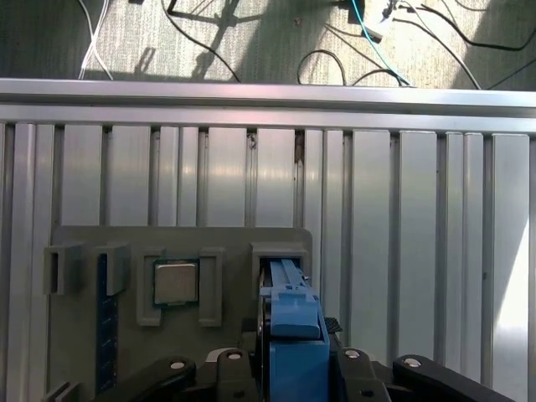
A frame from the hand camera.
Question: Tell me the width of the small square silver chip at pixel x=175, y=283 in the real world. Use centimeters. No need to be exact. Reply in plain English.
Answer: The small square silver chip at pixel x=175, y=283 measures 3 cm across.

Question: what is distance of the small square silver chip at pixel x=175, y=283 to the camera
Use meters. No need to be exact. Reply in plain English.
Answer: Looking through the camera, the small square silver chip at pixel x=175, y=283 is about 0.25 m away.

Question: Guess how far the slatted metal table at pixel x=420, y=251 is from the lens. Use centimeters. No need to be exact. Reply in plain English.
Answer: The range from the camera to the slatted metal table at pixel x=420, y=251 is 28 cm.

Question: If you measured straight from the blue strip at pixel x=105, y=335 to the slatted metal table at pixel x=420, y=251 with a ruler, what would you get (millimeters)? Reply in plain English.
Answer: The blue strip at pixel x=105, y=335 and the slatted metal table at pixel x=420, y=251 are 258 mm apart.

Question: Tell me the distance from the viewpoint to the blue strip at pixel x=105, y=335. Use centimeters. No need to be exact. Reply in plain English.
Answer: The distance from the camera to the blue strip at pixel x=105, y=335 is 25 cm.

